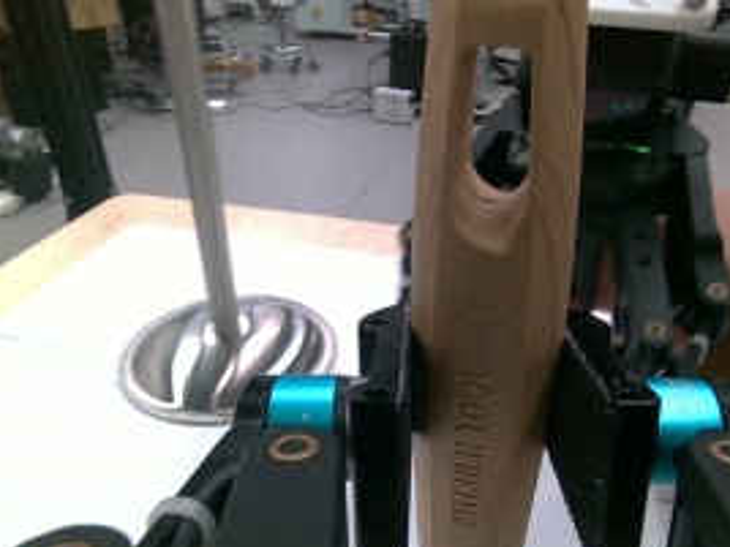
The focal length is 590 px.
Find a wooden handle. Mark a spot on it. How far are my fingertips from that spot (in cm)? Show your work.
Where the fingertips would meet: pixel (476, 359), depth ≈ 11.2 cm
Wooden handle: pixel (491, 235), depth ≈ 8.4 cm
Ahead = object depth − fingertip depth = 8.4 − 11.2 = -2.8 cm
Right of the fingertips ≈ -0.1 cm
Down from the fingertips ≈ -1.9 cm
Distance = √(ahead² + right² + down²) = √((-2.8)² + (-0.1)² + (-1.9)²) = 3.4 cm
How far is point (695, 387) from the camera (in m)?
0.083
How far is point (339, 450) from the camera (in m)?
0.071
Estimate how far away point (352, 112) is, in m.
3.045
